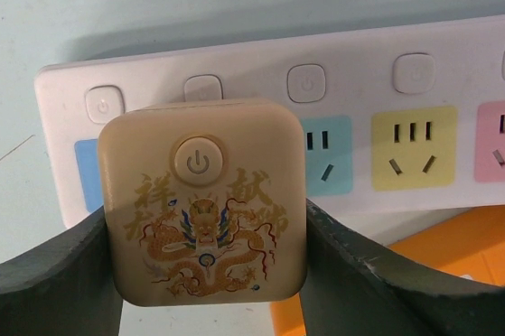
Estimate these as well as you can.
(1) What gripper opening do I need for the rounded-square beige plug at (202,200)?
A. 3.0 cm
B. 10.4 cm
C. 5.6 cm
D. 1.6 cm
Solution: C. 5.6 cm
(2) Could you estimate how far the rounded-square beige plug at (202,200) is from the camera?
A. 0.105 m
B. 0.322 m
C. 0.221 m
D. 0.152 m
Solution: A. 0.105 m
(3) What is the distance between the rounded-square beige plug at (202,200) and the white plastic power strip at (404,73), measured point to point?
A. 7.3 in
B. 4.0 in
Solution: B. 4.0 in
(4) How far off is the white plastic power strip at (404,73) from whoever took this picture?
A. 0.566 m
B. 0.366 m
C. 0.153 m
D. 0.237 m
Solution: C. 0.153 m
